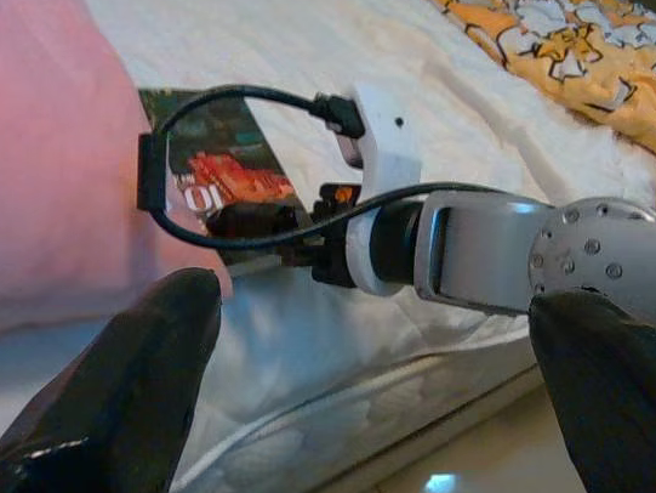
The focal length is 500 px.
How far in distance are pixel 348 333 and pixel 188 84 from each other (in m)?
0.27

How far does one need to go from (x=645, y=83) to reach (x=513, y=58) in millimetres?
197

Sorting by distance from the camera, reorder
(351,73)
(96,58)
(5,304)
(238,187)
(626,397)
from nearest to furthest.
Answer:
(626,397) → (5,304) → (96,58) → (238,187) → (351,73)

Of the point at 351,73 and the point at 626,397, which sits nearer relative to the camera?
the point at 626,397

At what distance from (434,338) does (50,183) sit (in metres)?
0.31

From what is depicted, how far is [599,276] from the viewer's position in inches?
7.32

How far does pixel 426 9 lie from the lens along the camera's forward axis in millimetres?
772

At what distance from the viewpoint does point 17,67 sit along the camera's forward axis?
8.64 inches

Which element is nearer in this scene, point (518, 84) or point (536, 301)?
point (536, 301)

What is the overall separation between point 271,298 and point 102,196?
0.14 metres

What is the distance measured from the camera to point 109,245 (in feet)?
0.70

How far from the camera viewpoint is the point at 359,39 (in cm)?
63.4

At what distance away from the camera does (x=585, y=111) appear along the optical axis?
664 millimetres

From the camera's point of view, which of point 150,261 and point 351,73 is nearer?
point 150,261

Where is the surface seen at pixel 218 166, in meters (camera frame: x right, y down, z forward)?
(-0.083, -0.060, 0.378)

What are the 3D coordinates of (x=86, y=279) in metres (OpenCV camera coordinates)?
(-0.103, 0.014, 0.212)

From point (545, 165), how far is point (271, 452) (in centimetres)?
42.4

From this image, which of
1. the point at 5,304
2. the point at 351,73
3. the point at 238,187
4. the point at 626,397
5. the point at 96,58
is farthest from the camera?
the point at 351,73

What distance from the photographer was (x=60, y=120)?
0.22m

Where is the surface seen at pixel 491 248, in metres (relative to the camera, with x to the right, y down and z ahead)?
(0.075, 0.001, 0.224)

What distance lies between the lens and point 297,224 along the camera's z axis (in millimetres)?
286

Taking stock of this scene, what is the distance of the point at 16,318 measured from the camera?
0.692 ft

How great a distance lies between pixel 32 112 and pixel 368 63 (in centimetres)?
45.3
